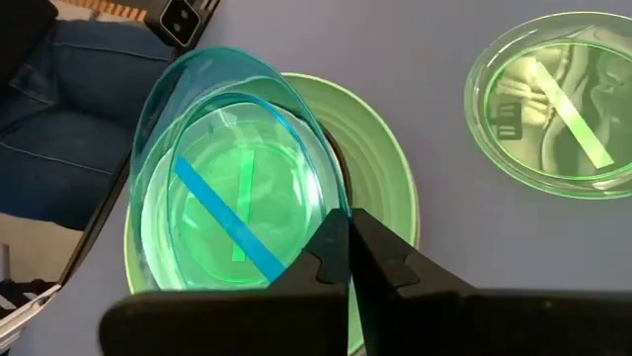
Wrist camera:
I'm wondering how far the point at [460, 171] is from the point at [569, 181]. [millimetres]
75 millimetres
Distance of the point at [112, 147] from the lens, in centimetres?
50.3 centimetres
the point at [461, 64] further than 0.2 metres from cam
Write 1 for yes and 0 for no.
1
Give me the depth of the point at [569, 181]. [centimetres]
23.7 centimetres
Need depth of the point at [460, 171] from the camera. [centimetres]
26.0 centimetres
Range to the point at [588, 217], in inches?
9.0 inches
